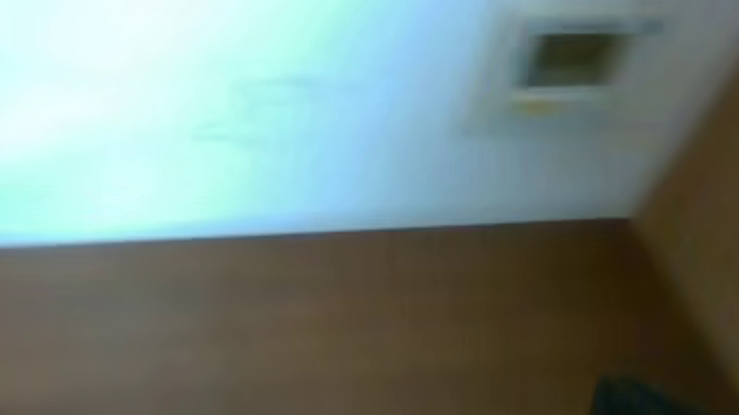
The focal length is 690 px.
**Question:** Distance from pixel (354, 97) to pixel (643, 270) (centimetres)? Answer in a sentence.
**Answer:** The Euclidean distance from pixel (643, 270) to pixel (354, 97) measures 36.6 centimetres.

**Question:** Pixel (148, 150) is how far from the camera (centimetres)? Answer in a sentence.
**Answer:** In this image, the depth of pixel (148, 150) is roughly 55.2 centimetres.

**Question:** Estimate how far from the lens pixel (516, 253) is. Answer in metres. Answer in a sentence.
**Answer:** Looking through the camera, pixel (516, 253) is about 0.721 metres away.

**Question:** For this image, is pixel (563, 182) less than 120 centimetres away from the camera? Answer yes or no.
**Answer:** Yes

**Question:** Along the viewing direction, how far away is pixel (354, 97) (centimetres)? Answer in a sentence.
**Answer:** Relative to the camera, pixel (354, 97) sits at a depth of 55.8 centimetres.

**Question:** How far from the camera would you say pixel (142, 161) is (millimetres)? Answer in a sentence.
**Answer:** The distance from the camera to pixel (142, 161) is 561 millimetres.

